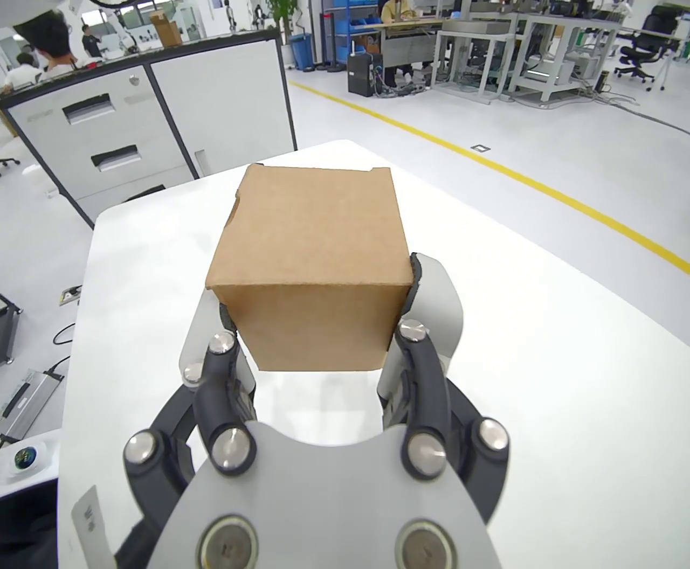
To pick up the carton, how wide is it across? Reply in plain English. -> Measured across, the carton comes to 3.0in.
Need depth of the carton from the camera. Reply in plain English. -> The camera is separated from the carton by 3.9in.
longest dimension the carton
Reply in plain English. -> Measured end to end, the carton is approximately 4.4in.
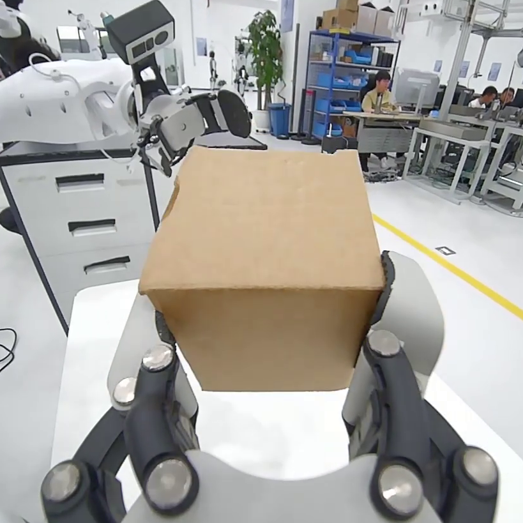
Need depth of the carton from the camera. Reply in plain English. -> The camera is separated from the carton by 4.0in.
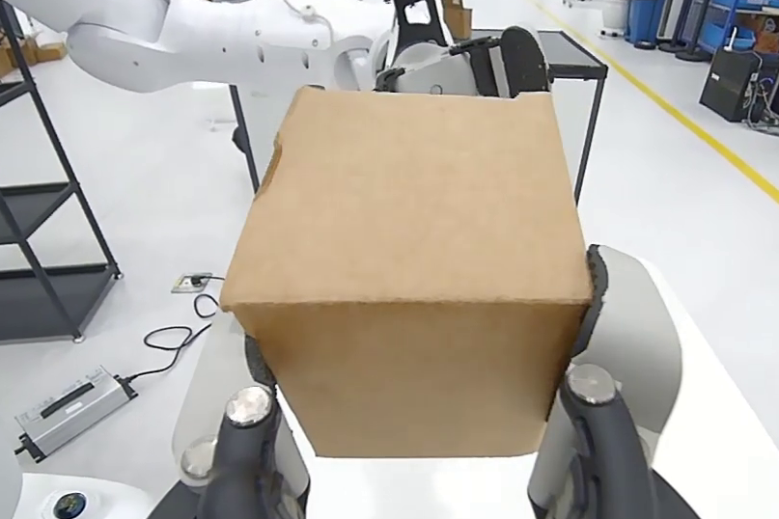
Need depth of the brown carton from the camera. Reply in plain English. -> The camera is separated from the brown carton by 3.9in.
